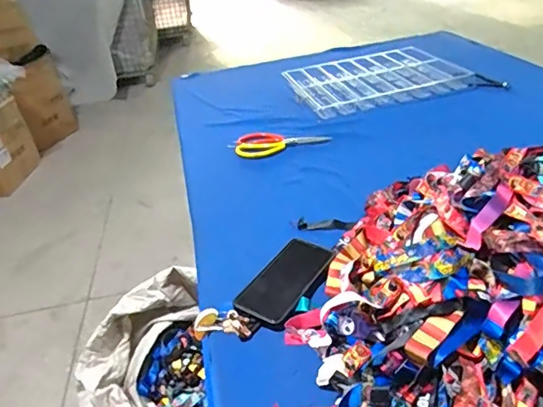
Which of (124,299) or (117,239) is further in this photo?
(117,239)

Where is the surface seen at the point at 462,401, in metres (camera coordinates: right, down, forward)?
(0.187, 0.194, 0.481)

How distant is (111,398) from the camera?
1109 mm

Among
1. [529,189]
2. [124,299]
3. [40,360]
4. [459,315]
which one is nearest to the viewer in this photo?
[459,315]

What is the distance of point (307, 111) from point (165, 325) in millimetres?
648

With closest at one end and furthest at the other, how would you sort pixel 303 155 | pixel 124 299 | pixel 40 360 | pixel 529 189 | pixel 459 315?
pixel 459 315 → pixel 529 189 → pixel 303 155 → pixel 124 299 → pixel 40 360

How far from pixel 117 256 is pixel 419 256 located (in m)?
1.709

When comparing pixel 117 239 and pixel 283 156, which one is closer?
pixel 283 156

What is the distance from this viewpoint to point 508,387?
1.610 ft

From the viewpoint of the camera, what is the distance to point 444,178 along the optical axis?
0.721 m

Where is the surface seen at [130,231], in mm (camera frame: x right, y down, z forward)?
(-627, 125, 2185)

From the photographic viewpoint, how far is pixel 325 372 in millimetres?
552

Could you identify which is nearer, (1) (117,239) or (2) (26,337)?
(2) (26,337)

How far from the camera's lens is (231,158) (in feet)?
3.620

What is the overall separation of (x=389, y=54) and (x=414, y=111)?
1.356 ft

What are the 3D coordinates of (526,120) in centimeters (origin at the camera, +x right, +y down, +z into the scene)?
(60.0, -19.5, 115.7)

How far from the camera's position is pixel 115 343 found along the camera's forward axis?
1185 mm

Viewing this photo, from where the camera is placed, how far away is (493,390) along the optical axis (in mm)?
499

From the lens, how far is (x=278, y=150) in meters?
1.086

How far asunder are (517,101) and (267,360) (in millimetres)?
979

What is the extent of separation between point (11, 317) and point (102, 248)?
44.8 centimetres

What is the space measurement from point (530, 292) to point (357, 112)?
795 mm

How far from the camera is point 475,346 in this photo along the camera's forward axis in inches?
20.27
